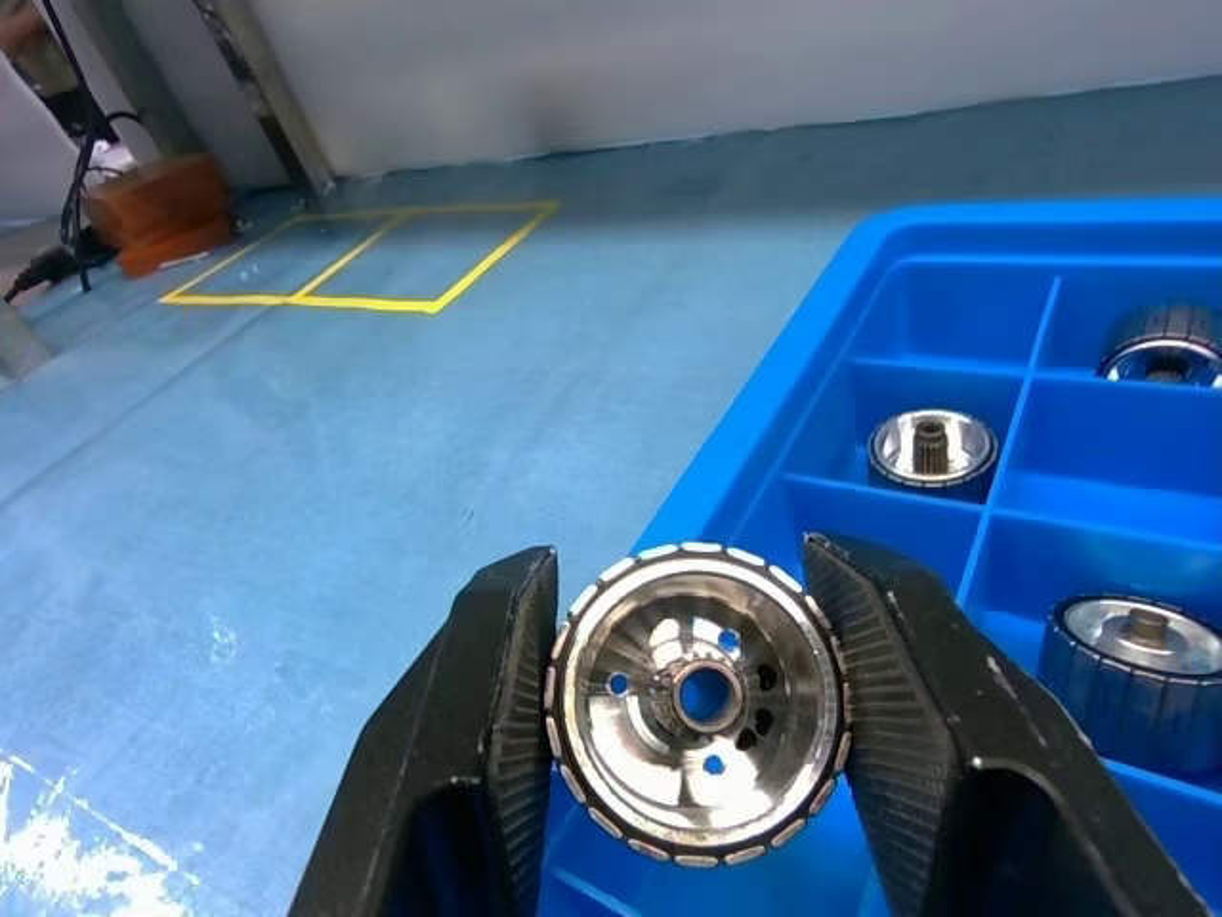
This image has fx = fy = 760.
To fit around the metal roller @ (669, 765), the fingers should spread 3 cm.
